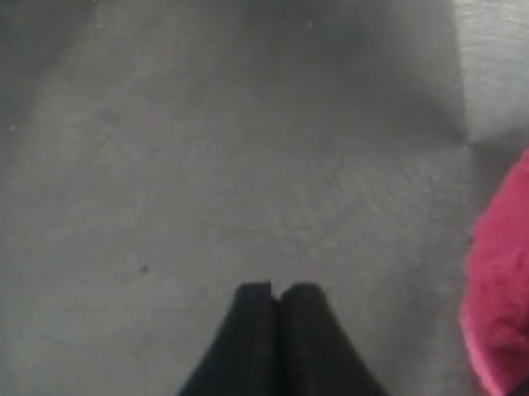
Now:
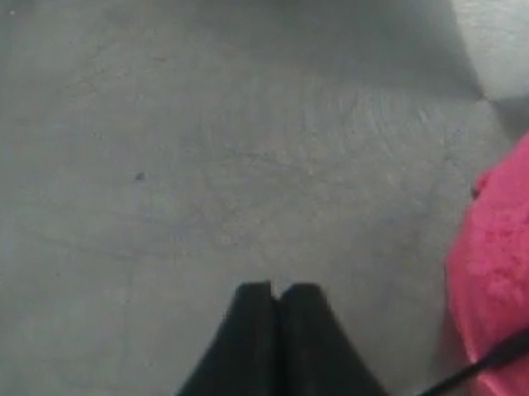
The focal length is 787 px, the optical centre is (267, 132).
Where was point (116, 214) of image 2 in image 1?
[126, 308]
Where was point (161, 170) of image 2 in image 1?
[164, 259]
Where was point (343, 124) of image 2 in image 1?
[333, 188]
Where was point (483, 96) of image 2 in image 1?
[463, 141]
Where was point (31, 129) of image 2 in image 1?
[40, 237]
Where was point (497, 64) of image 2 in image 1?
[474, 107]
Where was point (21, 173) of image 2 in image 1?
[35, 282]
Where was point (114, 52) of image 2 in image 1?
[110, 150]
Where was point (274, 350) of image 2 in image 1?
on the gripper
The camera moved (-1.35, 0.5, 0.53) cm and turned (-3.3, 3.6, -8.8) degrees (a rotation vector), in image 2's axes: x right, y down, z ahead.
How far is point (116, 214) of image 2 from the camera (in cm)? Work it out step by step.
Match in image 1: (126, 308)
Lens distortion: small
With the camera's turn undone = (126, 308) rotated by (3.3, -3.6, 8.8) degrees = (54, 236)
Parallax in x = 54 - 116 = -62 px
Pixels from centre = 54 - 267 = -213 px
Depth = (focal length · move right - pixels from centre · move ahead) / parallax = (787 · (-1.35) - (-213) · 0.53) / (-62) = (-1062.45 - (-112.89)) / (-62) = -949.56 / (-62) = 15.3 cm
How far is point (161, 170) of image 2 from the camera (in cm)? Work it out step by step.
Match in image 1: (164, 259)
Lens distortion: small
With the camera's turn undone = (164, 259) rotated by (3.3, -3.6, 8.8) degrees = (99, 193)
Parallax in x = 99 - 161 = -62 px
Pixels from centre = 99 - 267 = -168 px
Depth = (focal length · move right - pixels from centre · move ahead) / parallax = (787 · (-1.35) - (-168) · 0.53) / (-62) = (-1062.45 - (-89.04)) / (-62) = -973.41 / (-62) = 15.7 cm
